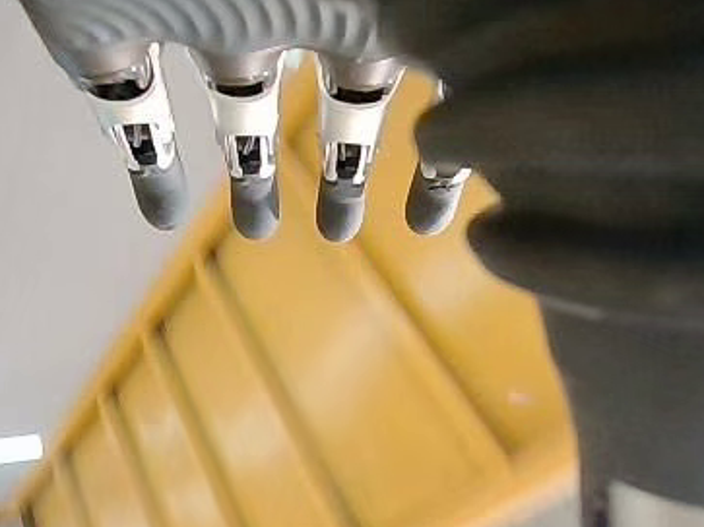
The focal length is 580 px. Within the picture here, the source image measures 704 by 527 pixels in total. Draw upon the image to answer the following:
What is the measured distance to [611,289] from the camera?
0.052 m

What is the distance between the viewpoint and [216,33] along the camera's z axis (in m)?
0.087

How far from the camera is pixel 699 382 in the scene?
49 millimetres

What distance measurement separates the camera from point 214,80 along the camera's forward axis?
0.440 feet

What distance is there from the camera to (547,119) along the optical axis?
0.052m

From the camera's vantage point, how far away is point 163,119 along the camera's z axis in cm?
13.8

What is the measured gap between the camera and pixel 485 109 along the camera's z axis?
58 millimetres

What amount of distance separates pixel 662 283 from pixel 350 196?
13.2 centimetres

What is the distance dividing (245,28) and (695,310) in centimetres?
6.7

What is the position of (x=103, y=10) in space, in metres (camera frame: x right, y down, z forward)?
(-0.035, -0.035, 0.083)

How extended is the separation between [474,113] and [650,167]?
0.059 feet

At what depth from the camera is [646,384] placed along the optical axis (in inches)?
2.07

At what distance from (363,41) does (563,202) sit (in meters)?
0.045

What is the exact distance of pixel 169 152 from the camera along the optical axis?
14.8 centimetres

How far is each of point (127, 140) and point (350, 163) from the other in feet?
0.187

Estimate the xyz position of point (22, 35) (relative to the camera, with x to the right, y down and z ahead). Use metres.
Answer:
(-0.394, -0.271, 0.704)

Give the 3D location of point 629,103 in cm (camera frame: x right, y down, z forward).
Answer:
(2.1, -1.2, 4.7)
